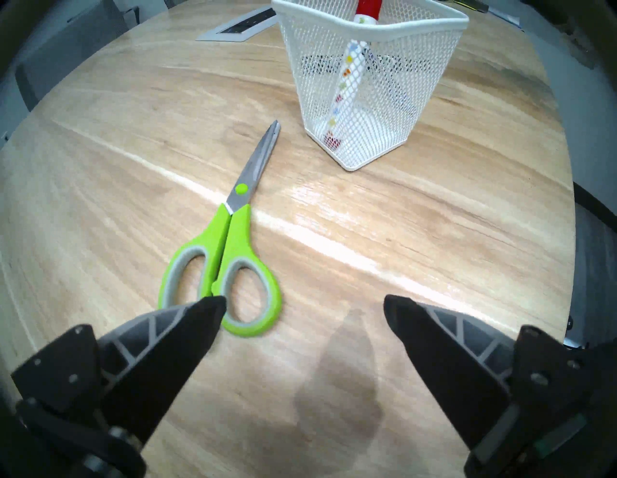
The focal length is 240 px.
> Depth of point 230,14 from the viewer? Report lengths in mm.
443 millimeters
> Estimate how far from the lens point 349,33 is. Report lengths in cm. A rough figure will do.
9 centimeters
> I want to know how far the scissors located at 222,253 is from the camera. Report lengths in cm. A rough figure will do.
16 centimeters
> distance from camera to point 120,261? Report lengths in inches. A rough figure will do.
6 inches
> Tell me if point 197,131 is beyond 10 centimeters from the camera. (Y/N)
Y
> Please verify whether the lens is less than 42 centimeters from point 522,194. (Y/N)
Y
